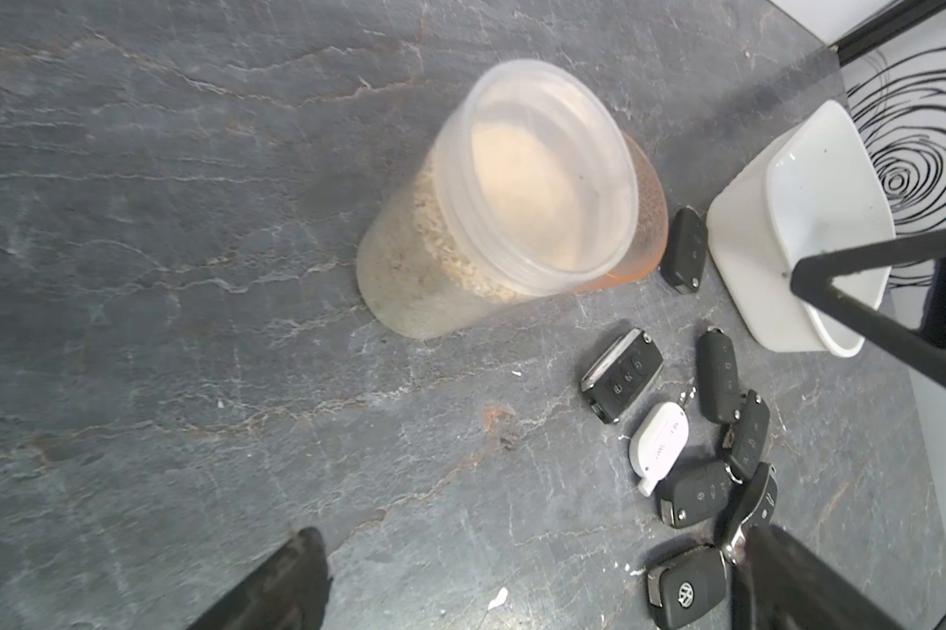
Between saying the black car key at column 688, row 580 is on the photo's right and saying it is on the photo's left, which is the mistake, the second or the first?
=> the second
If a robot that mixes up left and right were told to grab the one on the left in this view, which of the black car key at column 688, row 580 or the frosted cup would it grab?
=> the black car key
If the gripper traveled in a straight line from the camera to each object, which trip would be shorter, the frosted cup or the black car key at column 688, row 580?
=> the frosted cup
